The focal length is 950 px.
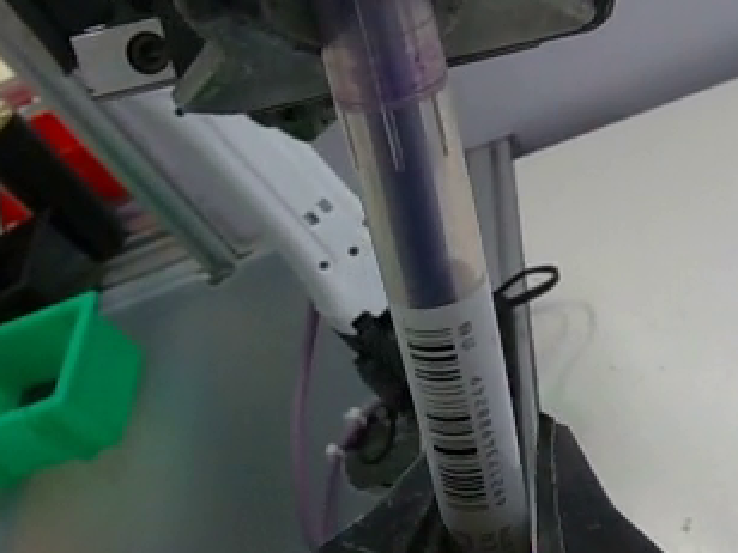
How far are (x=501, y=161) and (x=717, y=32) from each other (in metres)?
0.215

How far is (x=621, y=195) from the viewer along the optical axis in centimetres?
74.0

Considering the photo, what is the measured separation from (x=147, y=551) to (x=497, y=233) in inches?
14.59

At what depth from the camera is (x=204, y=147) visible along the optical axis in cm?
50.8

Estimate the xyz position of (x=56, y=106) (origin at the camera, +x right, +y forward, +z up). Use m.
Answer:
(-0.239, 0.794, 0.132)

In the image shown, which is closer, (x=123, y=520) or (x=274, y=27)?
(x=274, y=27)

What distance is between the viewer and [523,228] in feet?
2.544

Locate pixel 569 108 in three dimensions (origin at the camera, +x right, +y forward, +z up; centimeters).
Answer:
(17.9, 83.2, 15.0)

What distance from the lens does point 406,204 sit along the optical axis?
0.083 meters

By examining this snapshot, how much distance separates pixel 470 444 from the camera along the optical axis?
0.316ft

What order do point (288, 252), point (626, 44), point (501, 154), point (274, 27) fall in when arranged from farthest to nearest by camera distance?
1. point (501, 154)
2. point (626, 44)
3. point (288, 252)
4. point (274, 27)

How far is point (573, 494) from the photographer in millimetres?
103

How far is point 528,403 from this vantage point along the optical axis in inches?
25.39

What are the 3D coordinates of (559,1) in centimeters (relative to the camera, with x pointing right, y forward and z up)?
(2.5, 12.2, 3.6)

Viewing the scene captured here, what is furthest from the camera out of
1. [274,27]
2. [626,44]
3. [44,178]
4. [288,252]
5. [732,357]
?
[44,178]

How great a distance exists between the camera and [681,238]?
679mm

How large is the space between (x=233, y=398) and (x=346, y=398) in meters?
0.115

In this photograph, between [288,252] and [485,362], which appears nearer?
[485,362]

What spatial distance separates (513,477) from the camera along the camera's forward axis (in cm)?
10.4

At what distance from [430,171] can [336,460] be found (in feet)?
2.115

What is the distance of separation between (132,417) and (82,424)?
5.5 centimetres

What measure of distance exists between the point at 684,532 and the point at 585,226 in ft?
0.933

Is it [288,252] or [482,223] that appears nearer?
[288,252]
